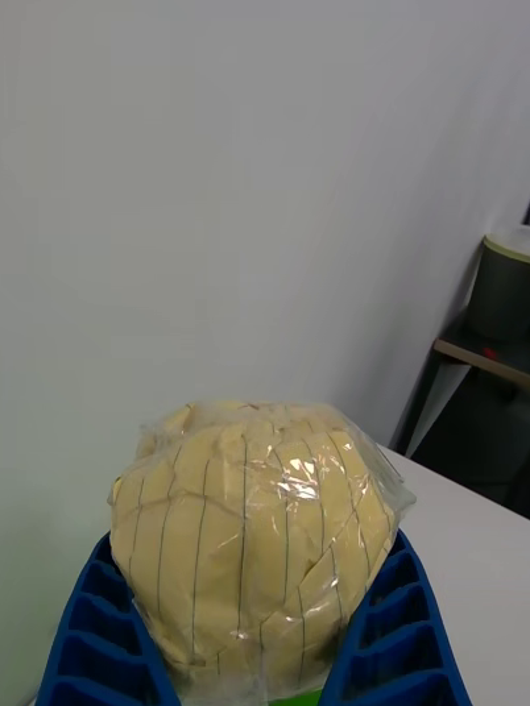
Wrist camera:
Q: Tell me the distance from the viewpoint to the spot at 154,308. No need to be exact.
A: Roughly 345 mm from the viewpoint.
Q: Tell me the distance from the viewpoint to the trash at 253,543. No need to be exact.
A: Roughly 94 mm from the viewpoint.
Q: Tell me the distance from the viewpoint to the spot at 293,74. No need to be exact.
A: Roughly 372 mm from the viewpoint.
Q: Tell me the distance from the viewpoint to the spot at 355,19. No need to be exact.
A: Roughly 411 mm from the viewpoint.
Q: Tell me the distance from the viewpoint to the spot at 37,386. No need to be exact.
A: Roughly 287 mm from the viewpoint.
Q: Tell me the distance from the viewpoint to the spot at 392,23. No need to be exact.
A: Roughly 462 mm from the viewpoint.
Q: Judging from the image, how far is the spot at 227,161 from the trash at 253,543? No need to be exact.
A: Estimated: 304 mm.
Q: Estimate depth: the spot at 75,332. No need to be exact.
A: It's roughly 295 mm from the lens.
